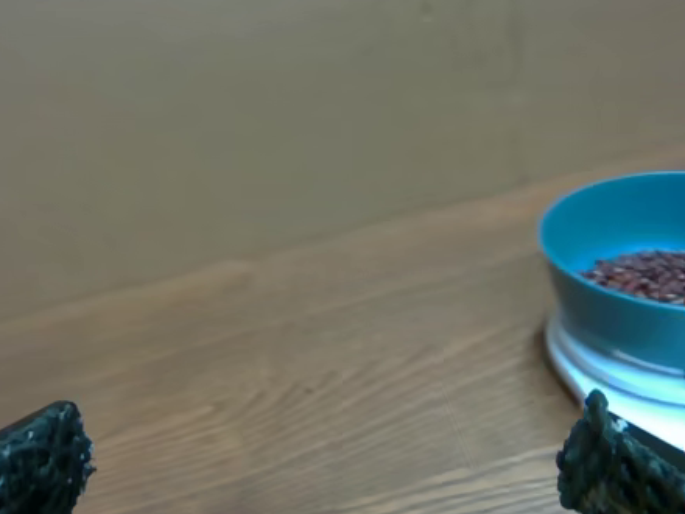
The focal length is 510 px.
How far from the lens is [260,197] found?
0.600 metres

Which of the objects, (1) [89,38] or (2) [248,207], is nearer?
(1) [89,38]

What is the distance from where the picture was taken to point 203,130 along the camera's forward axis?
55.6cm

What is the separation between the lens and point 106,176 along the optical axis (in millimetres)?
558

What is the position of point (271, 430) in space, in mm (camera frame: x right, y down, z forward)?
(-52, 126, 367)

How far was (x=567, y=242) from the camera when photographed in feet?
1.233

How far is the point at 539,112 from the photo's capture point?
615 mm

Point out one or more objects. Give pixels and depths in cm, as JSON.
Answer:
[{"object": "bowl", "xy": [684, 323], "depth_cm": 25.1}]

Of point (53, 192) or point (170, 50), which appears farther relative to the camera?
point (53, 192)

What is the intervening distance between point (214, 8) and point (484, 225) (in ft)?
1.211

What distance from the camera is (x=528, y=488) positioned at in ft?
0.955

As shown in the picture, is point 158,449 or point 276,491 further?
point 158,449

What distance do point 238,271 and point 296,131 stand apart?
175 mm

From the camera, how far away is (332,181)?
1.991 feet

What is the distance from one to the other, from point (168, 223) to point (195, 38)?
0.685 feet

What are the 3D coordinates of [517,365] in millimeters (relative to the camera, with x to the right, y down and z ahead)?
(130, 80, 377)

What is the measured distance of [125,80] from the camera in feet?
1.707

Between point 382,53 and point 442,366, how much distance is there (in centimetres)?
35.1
